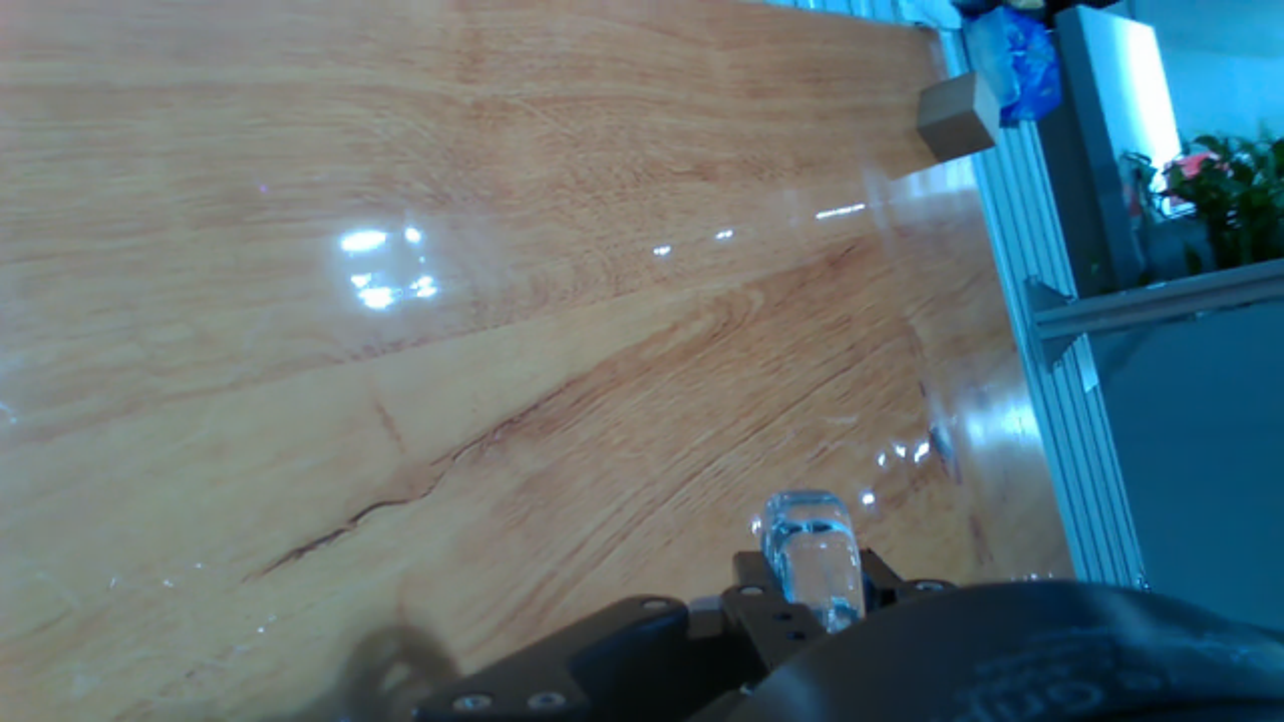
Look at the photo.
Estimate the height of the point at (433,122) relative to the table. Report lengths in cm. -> 0.0
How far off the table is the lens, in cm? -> 29.6
